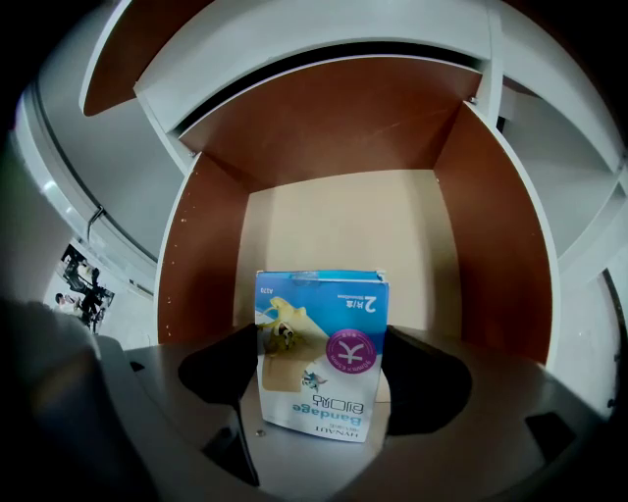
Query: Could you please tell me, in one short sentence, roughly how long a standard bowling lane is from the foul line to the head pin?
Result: It is 60 feet, or about 18.3 metres, long.
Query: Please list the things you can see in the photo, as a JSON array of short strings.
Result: ["blue and white bandage box", "black gripper fingers", "open drawer with reddish-brown sides and a beige bottom", "white furniture panels", "dark cluttered items in the background at the left"]
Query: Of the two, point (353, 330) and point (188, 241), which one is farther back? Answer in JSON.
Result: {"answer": "point (188, 241)"}
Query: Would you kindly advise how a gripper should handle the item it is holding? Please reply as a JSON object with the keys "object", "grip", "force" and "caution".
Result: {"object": "small printed carton", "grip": "hold it by two opposite sides", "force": "gentle", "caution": "avoid crushing the thin card, and lower it softly before letting go"}
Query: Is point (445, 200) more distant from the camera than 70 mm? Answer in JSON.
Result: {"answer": true}
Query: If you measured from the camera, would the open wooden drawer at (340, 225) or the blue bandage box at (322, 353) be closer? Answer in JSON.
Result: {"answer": "blue bandage box"}
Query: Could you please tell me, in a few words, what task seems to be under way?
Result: Moving a small box at an open drawer
